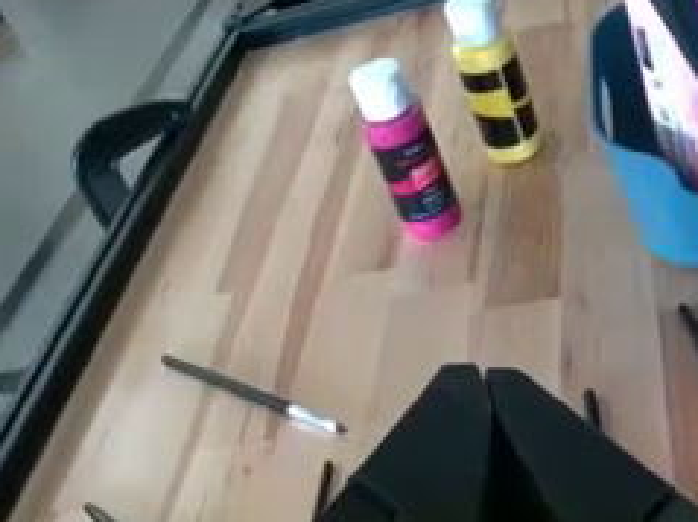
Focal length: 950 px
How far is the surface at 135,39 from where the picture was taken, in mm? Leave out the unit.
3654
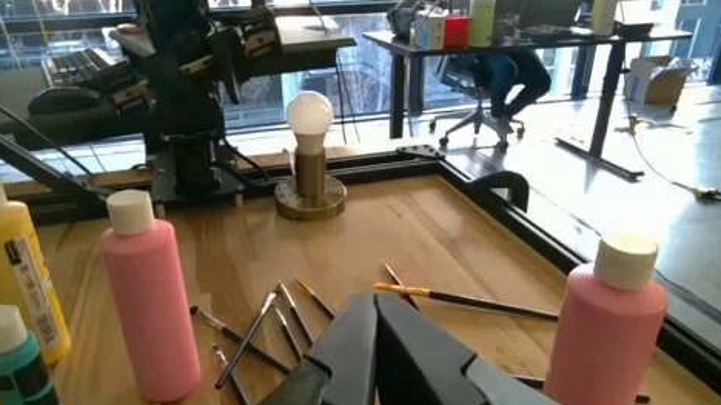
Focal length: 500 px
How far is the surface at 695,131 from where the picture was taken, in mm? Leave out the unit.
3657
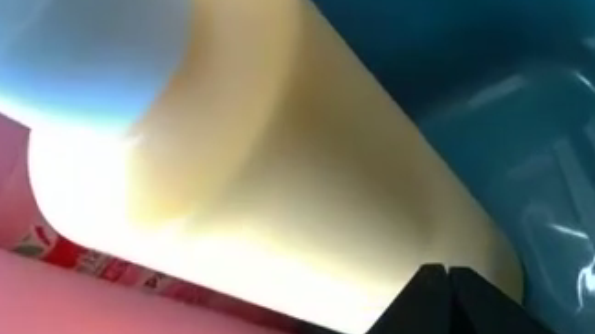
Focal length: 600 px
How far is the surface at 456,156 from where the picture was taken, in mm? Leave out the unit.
206
